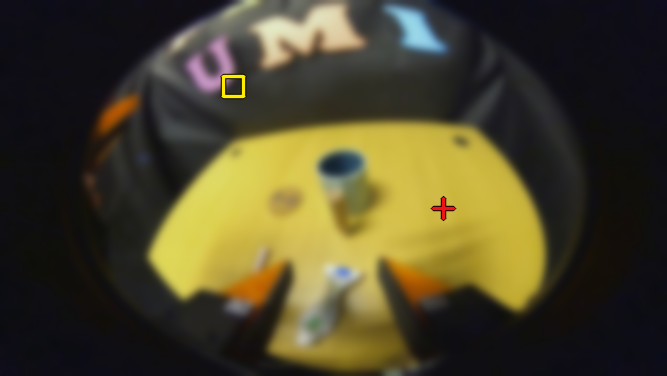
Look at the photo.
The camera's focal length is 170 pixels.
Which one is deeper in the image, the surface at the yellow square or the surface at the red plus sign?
The surface at the yellow square
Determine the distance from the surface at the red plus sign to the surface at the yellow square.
838mm
